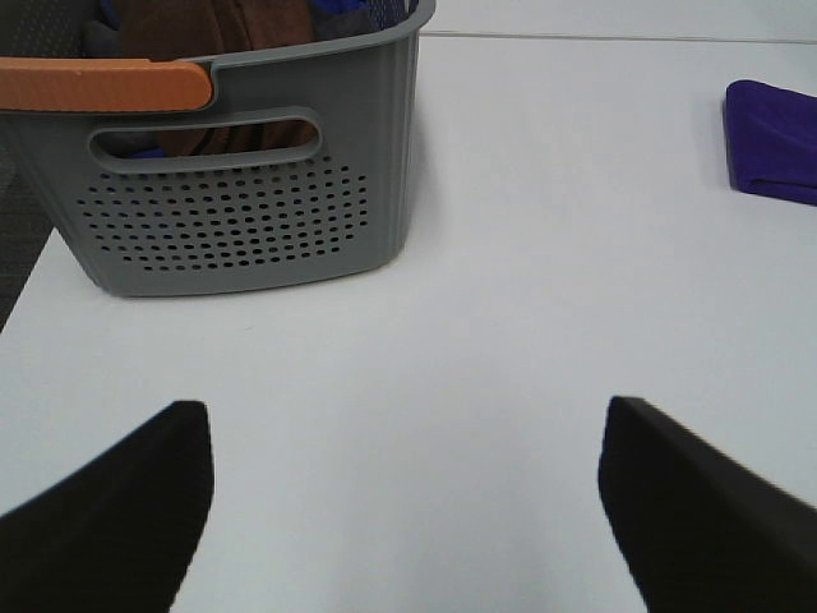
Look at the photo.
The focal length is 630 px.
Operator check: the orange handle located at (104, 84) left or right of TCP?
That's left.
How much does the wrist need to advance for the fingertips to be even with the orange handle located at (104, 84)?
21.2 cm along the approach axis.
